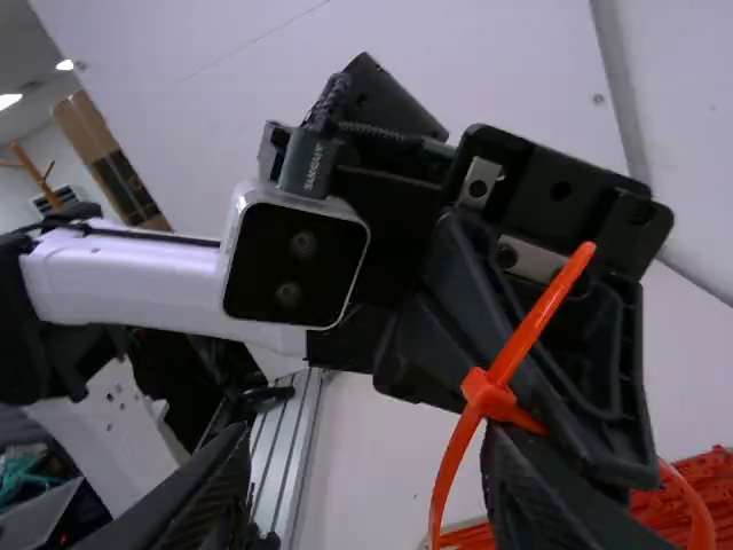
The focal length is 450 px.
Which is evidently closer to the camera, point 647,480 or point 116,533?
point 116,533

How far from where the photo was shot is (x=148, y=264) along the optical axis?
26.0 centimetres

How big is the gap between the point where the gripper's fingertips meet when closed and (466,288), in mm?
49

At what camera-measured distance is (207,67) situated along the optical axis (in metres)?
0.704

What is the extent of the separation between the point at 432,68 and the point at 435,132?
56.0 cm

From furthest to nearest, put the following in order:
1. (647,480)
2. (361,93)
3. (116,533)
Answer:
(361,93) → (647,480) → (116,533)

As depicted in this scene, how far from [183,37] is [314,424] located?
0.663 meters

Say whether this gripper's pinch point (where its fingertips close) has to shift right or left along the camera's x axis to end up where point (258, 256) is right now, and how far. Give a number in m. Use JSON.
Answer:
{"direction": "left", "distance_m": 0.034}

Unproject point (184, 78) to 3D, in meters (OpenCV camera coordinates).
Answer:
(-0.292, -0.322, 0.711)

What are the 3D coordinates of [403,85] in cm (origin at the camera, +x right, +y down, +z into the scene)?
(5.7, -31.1, 71.4)

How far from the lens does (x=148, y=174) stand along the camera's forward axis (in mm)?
774

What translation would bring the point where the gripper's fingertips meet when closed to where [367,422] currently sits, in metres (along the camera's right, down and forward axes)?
(-0.002, 0.204, 0.661)

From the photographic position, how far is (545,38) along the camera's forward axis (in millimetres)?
686

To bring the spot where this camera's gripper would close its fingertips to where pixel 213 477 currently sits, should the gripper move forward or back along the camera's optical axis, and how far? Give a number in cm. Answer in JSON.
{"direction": "back", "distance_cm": 2.1}

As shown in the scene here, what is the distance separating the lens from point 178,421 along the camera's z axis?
6.814 feet

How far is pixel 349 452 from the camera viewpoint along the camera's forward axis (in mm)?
709

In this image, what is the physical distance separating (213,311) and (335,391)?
0.641 meters

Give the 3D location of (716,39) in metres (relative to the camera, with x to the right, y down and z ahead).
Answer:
(0.398, -0.275, 0.509)

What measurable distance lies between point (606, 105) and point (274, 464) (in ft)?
2.580

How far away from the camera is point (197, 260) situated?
0.262 meters

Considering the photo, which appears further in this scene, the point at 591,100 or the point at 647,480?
the point at 591,100

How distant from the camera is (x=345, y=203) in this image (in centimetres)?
14.9

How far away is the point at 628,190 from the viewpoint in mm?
138

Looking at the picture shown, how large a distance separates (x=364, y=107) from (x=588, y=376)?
14.6cm

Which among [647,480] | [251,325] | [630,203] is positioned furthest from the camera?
[251,325]

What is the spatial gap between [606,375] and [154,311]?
0.249 meters
